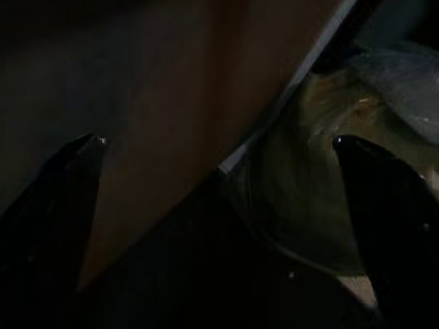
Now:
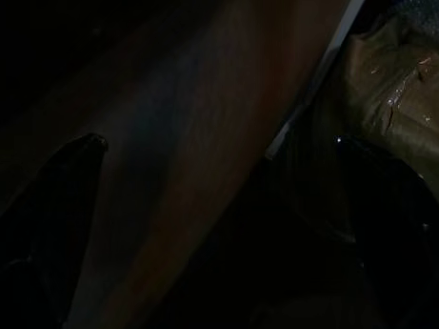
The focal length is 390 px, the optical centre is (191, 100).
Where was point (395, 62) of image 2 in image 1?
[341, 98]
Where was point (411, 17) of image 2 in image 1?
[359, 67]
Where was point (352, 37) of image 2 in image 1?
[311, 74]
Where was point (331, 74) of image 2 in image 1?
[289, 103]
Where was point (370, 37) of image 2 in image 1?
[325, 77]
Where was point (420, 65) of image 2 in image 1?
[359, 103]
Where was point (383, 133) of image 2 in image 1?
[322, 153]
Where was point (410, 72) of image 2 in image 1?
[351, 107]
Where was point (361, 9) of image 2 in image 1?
[321, 54]
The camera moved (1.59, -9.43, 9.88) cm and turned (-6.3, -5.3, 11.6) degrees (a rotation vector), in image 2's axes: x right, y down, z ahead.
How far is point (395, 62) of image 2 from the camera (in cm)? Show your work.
Same point in image 1: (341, 98)
Lens distortion: small
Corrected for the turn = (341, 98) rotated by (6.3, 5.3, -11.6) degrees = (378, 19)
Disparity in y = 19 - 62 = -43 px
Pixels from centre = 19 - 100 = -81 px
Depth = (focal length * move down - pixels from centre * move ahead) / disparity = (390 * (-9.43) - (-81) * 9.88) / (-43) = (-3677.7 - (-800.28)) / (-43) = -2877.42 / (-43) = 66.9 cm
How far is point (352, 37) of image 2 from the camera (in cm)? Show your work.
Same point in image 1: (311, 74)
Lens distortion: small
Corrected for the turn = (311, 74) rotated by (6.3, 5.3, -11.6) degrees = (341, 0)
Disparity in y = 0 - 37 = -37 px
Pixels from centre = 0 - 100 = -100 px
Depth = (focal length * move down - pixels from centre * move ahead) / disparity = (390 * (-9.43) - (-100) * 9.88) / (-37) = (-3677.7 - (-988)) / (-37) = -2689.7 / (-37) = 72.7 cm
